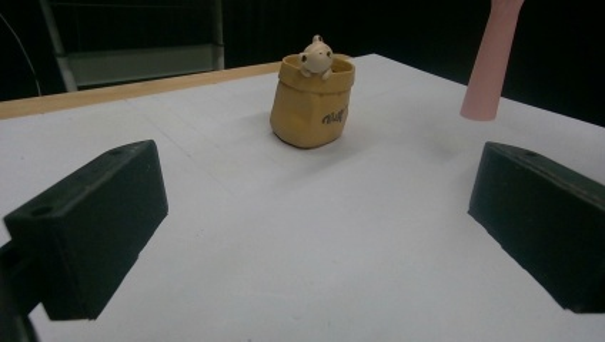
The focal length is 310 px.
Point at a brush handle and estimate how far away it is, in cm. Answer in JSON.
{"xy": [490, 64], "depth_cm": 26.8}
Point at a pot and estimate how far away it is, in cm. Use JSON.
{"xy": [311, 107], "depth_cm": 29.4}
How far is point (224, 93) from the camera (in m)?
0.418
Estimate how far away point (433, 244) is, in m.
0.229
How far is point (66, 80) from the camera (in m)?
1.340
